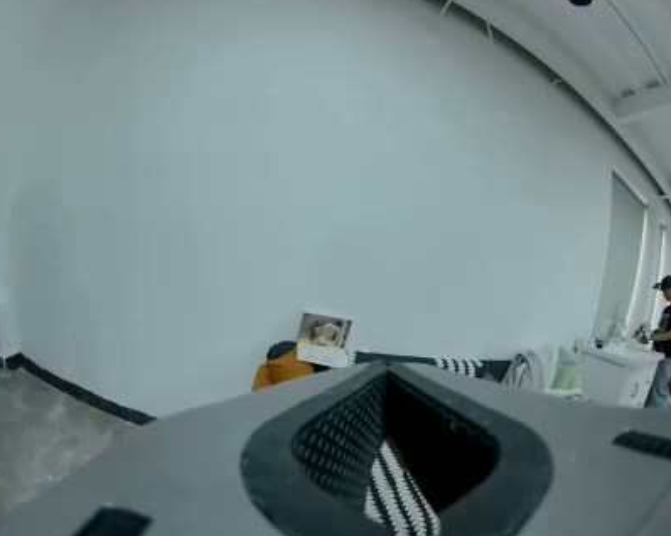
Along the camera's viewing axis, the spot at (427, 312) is 48.2 inches out.
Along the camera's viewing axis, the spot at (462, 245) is 48.0 inches out.
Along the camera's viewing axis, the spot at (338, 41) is 39.9 inches out.
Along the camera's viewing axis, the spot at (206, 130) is 39.0 inches out.
